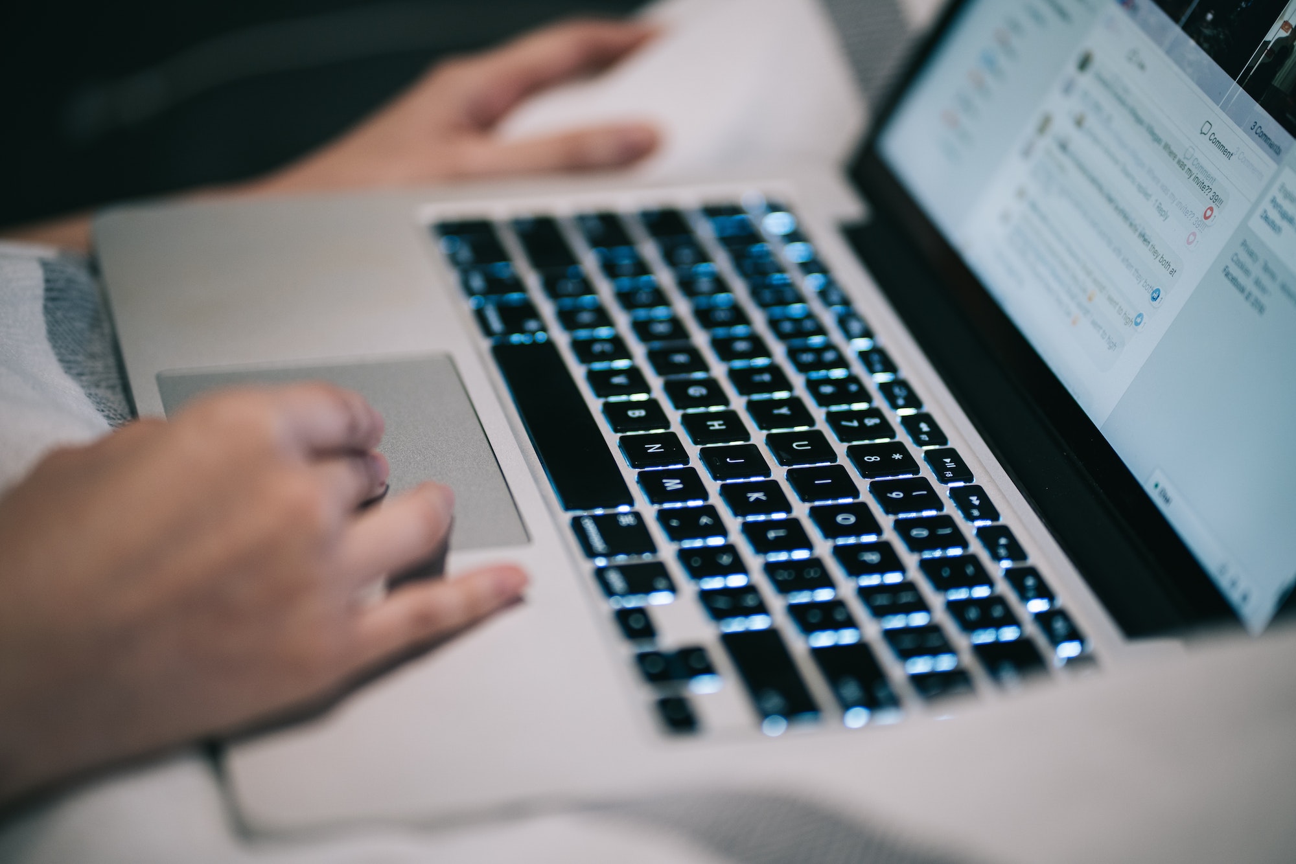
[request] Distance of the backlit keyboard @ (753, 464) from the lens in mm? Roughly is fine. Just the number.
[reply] 592
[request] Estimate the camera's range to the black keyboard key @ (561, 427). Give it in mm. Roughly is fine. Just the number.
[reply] 599
